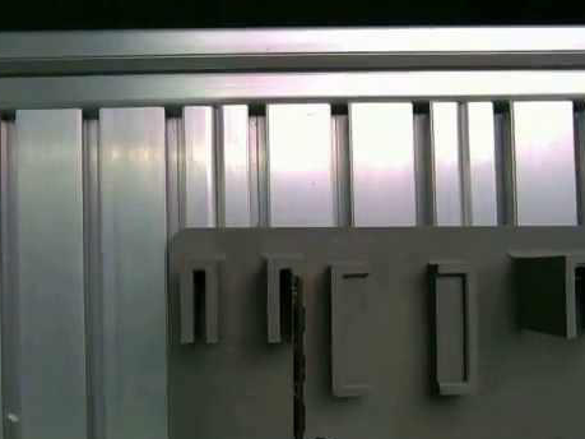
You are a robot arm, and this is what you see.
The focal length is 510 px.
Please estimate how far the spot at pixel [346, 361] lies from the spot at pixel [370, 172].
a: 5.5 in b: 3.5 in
b
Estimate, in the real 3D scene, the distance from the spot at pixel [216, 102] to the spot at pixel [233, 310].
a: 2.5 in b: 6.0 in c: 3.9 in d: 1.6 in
c
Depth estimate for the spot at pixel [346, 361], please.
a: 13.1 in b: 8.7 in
b
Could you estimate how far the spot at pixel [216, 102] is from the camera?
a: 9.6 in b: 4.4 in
a
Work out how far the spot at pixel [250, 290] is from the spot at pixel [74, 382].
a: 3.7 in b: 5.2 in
a
